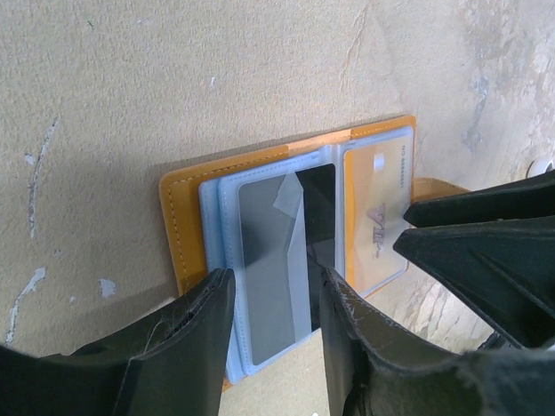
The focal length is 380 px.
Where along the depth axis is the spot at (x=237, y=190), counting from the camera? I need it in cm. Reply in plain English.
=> From the lens, the spot at (x=237, y=190) is about 14.8 cm away.
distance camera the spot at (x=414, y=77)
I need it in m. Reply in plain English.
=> The camera is separated from the spot at (x=414, y=77) by 0.220 m.
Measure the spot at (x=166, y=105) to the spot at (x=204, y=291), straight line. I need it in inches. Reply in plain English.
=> The vector from the spot at (x=166, y=105) to the spot at (x=204, y=291) has a length of 2.5 in.
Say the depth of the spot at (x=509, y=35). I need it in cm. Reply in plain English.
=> In camera coordinates, the spot at (x=509, y=35) has a depth of 28.8 cm.
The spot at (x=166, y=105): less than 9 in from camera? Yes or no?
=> Yes
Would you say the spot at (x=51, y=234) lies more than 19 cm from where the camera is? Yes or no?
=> No
